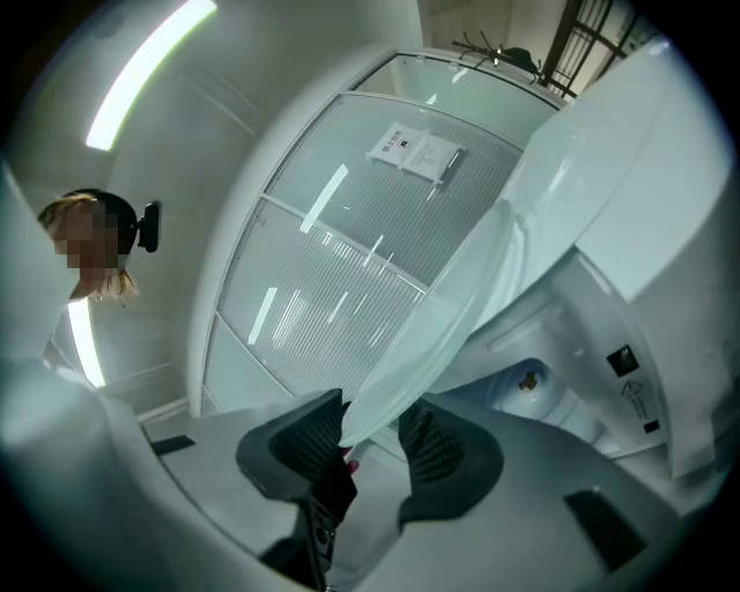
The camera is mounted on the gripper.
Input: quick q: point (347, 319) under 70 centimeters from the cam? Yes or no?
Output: No
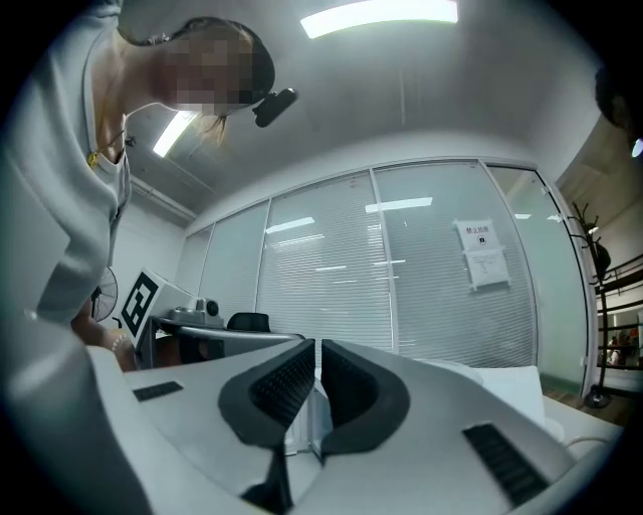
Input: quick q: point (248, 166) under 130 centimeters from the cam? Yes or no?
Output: No
